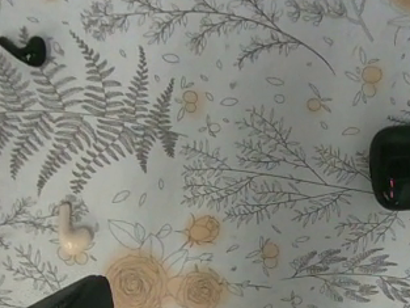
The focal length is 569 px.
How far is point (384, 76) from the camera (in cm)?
36.6
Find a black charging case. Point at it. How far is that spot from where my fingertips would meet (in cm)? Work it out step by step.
Where the fingertips would meet: at (269, 287), depth ≈ 14.9 cm
Black charging case: at (404, 167), depth ≈ 34.6 cm
Ahead = object depth − fingertip depth = 34.6 − 14.9 = 19.7 cm
Right of the fingertips ≈ 8.1 cm
Down from the fingertips ≈ -4.9 cm
Straight-line distance = √(ahead² + right² + down²) = √(19.7² + 8.1² + (-4.9)²) = 21.9 cm
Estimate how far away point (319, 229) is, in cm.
36.8
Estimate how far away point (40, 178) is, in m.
0.351
